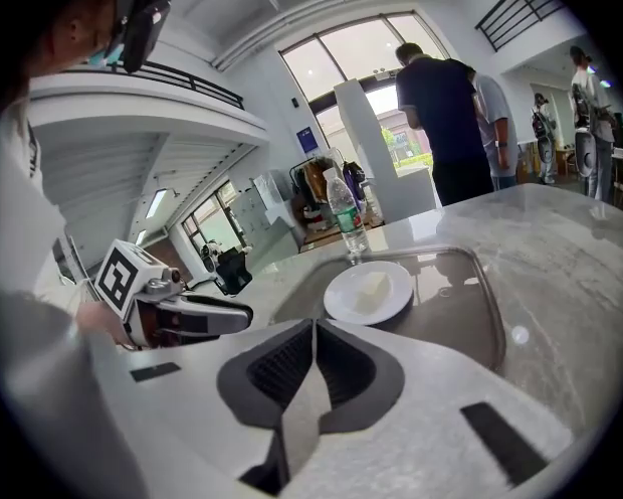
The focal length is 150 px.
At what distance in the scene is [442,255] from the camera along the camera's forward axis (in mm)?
241

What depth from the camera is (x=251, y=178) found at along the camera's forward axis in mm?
3094

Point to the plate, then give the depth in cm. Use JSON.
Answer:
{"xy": [343, 300], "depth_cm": 26.5}

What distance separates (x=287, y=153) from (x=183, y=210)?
400.3 centimetres

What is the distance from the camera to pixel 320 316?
0.26m

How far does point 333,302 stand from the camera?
0.27 meters

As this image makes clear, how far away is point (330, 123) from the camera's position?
2.62m

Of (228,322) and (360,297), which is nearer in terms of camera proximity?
(228,322)

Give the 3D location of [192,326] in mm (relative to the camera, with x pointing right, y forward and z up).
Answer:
(-130, 132, -85)

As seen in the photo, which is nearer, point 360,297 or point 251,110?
point 360,297

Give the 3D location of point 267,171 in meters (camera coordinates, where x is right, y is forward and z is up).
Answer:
(-0.876, 2.739, 1.544)

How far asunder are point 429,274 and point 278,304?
1.064 feet

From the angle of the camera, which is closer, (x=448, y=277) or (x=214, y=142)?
(x=448, y=277)

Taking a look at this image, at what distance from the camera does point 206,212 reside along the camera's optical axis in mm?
4147

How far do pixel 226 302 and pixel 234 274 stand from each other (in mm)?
2323

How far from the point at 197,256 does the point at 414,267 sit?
6302 millimetres

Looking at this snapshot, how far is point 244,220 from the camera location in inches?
127.35

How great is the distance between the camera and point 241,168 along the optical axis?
10.249 ft
